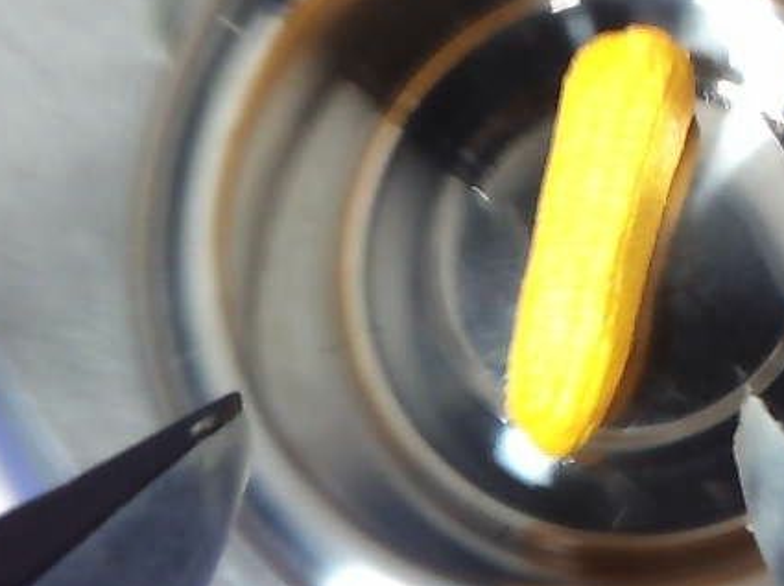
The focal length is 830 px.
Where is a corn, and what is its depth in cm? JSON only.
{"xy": [600, 240], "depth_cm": 23.8}
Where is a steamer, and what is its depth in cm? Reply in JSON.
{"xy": [257, 275], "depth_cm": 24.1}
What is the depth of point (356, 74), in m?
0.263
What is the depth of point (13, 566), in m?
0.079
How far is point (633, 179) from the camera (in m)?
0.240
